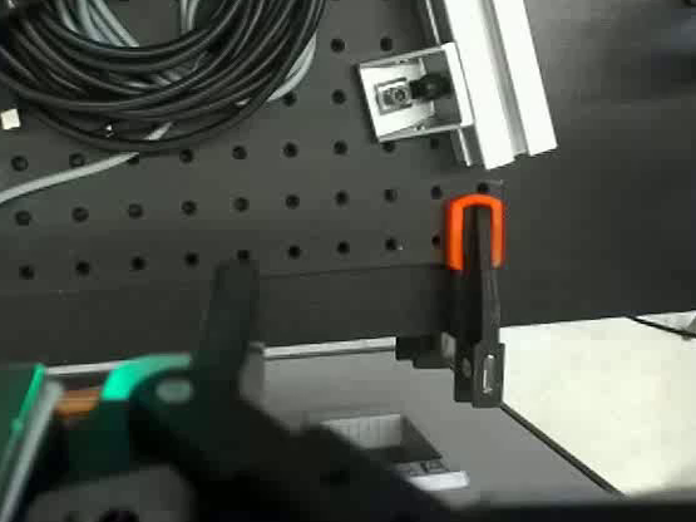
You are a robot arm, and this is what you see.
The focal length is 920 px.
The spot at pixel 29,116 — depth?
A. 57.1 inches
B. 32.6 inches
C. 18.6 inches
C. 18.6 inches
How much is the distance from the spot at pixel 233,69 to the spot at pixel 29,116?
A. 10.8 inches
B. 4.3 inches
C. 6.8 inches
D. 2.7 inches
B. 4.3 inches
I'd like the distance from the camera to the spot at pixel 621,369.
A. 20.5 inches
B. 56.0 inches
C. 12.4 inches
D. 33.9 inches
B. 56.0 inches
